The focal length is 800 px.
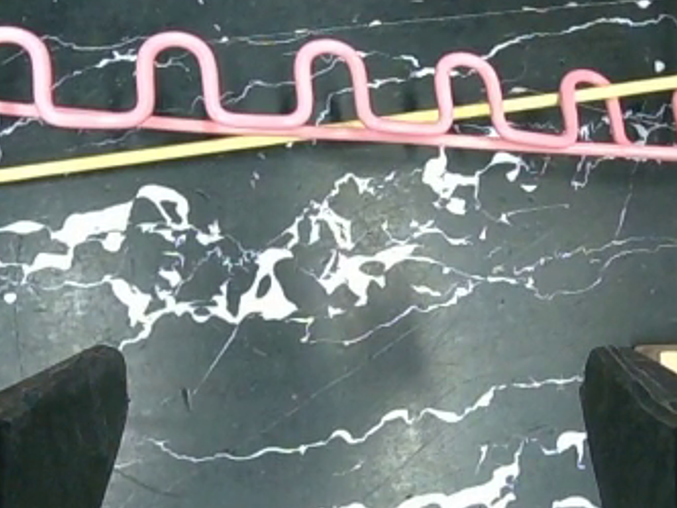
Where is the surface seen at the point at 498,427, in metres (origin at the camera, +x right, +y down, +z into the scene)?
(0.064, 0.069, 0.316)

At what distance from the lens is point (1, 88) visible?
31.4 centimetres

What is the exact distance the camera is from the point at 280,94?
0.32m

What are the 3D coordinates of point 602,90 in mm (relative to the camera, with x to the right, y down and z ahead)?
(95, -58, 282)

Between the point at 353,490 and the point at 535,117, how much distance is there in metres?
0.17

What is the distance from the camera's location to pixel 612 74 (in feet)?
1.06

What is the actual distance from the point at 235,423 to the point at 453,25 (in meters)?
0.18

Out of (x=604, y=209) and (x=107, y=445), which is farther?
(x=604, y=209)

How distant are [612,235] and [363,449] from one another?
0.13 m

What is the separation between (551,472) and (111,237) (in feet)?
0.64

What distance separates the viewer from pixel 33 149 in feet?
1.03

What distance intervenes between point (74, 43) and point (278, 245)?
0.358 ft

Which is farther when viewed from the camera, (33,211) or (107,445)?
(33,211)

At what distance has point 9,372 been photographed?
0.31 meters

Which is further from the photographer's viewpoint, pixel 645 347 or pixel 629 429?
pixel 645 347

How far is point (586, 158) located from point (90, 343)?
0.21 metres

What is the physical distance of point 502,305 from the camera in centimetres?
31.8

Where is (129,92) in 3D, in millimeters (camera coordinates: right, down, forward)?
(-80, -62, 316)

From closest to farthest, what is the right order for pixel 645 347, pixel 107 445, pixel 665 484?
pixel 665 484
pixel 107 445
pixel 645 347

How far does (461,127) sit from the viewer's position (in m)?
0.32

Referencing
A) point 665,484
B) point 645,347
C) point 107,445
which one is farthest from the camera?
point 645,347

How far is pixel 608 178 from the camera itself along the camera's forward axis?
0.32 meters

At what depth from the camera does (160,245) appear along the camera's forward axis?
0.31 metres
